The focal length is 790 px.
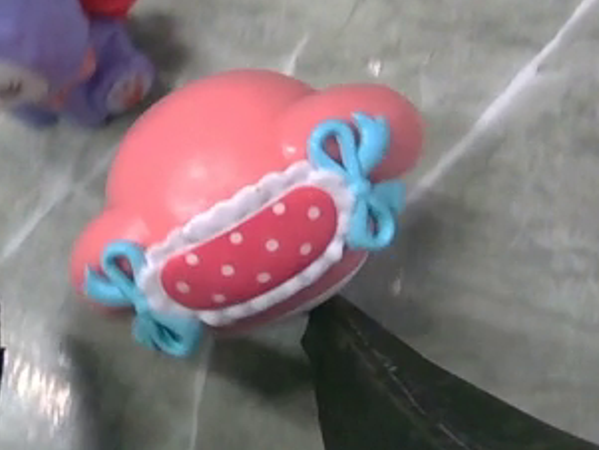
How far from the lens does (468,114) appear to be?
0.157m

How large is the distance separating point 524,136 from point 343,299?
4.8cm

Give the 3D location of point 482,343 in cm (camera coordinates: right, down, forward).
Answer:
(3.3, 2.2, 15.1)

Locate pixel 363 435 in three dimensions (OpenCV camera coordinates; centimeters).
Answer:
(0.9, 3.0, 11.3)

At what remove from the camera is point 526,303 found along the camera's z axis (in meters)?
0.151

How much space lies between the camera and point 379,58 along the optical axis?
0.161 m

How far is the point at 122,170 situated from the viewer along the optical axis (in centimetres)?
12.3

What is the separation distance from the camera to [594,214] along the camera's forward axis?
152 mm

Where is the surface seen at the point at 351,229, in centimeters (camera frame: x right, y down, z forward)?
(0.7, 0.1, 10.9)

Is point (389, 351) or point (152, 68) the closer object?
point (389, 351)

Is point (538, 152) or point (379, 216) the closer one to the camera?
point (379, 216)

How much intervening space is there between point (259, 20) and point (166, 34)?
21 millimetres

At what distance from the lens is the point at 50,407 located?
0.525 feet

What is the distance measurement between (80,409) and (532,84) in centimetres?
11.1

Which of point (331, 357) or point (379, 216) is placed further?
point (331, 357)

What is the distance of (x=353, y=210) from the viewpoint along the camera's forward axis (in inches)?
4.29

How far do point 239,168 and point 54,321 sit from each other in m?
0.073

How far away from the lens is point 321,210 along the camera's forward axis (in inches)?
4.27

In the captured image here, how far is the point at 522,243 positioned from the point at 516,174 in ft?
0.043

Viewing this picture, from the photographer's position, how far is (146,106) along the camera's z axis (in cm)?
16.6

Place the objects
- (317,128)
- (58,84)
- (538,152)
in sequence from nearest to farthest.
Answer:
(317,128), (58,84), (538,152)

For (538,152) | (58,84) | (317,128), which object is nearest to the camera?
(317,128)

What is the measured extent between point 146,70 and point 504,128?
0.234 ft
